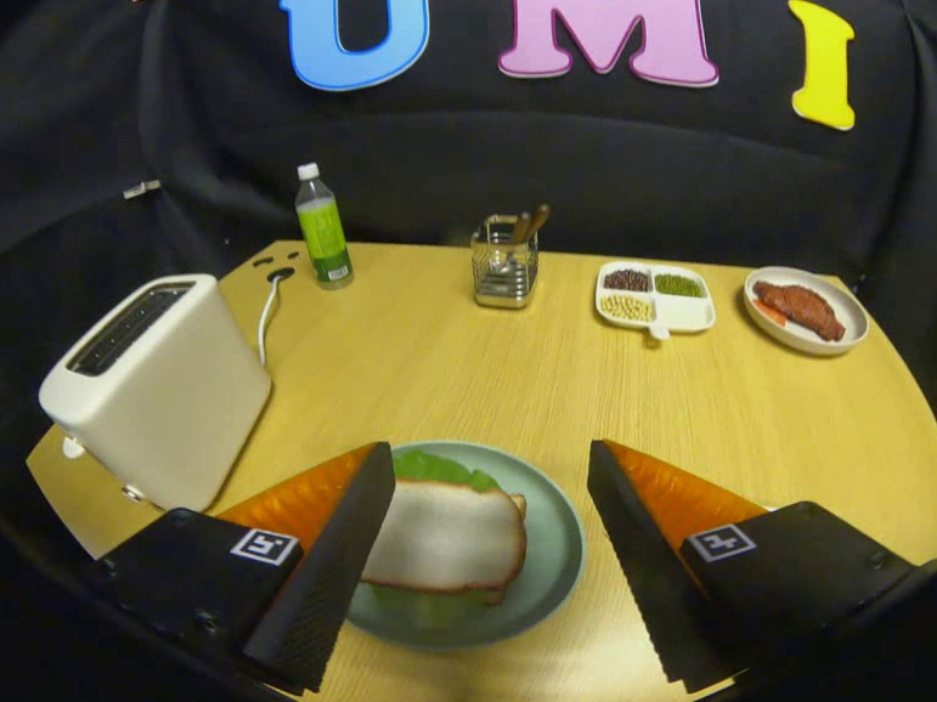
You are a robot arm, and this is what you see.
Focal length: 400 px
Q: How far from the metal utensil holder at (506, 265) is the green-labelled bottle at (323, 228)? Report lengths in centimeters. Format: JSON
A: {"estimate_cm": 27.8}
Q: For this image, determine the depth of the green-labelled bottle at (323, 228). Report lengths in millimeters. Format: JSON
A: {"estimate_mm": 541}
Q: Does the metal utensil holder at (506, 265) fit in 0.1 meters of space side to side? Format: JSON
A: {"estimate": true}
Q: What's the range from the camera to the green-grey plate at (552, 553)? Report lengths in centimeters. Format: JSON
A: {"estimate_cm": 21.2}
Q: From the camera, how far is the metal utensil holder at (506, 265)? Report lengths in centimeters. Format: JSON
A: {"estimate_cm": 50.7}
